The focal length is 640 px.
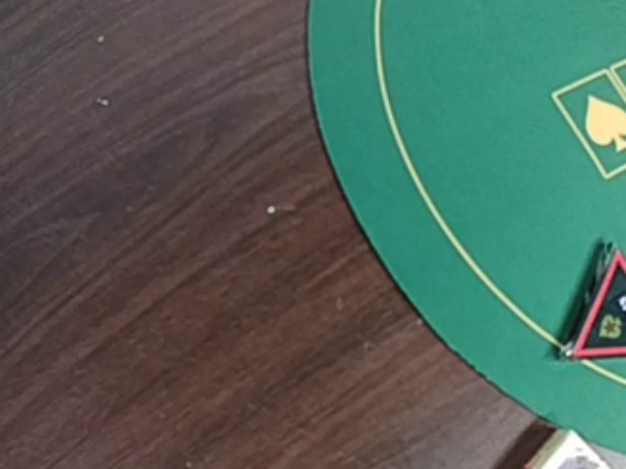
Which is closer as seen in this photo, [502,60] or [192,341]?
[192,341]

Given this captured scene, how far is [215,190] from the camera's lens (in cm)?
32.1

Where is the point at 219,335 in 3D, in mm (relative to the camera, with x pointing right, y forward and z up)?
(-45, 304, -48)

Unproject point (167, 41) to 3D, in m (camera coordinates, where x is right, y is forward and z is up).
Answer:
(-0.081, 0.341, 0.107)

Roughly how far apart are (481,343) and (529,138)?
11.4cm

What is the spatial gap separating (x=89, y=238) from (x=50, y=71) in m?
0.10

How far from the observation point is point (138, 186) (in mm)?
321

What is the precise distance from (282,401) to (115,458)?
8.7cm

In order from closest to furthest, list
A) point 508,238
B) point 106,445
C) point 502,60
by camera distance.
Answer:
point 106,445, point 508,238, point 502,60

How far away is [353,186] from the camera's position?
321mm

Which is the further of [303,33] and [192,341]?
[303,33]

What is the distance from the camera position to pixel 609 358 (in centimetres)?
30.2

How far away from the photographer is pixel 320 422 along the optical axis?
0.29 meters

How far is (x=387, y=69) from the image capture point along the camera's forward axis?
0.34 meters

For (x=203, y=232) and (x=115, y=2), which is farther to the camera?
(x=115, y=2)

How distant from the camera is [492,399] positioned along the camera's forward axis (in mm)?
298

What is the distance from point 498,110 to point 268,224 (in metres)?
0.14

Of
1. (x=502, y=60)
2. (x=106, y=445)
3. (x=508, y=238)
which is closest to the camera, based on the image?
(x=106, y=445)

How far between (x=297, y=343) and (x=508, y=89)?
0.580 ft

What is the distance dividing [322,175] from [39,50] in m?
0.18

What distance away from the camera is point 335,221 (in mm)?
318

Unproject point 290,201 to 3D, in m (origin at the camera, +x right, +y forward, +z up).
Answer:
(-0.011, 0.320, 0.016)

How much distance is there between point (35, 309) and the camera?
306 millimetres
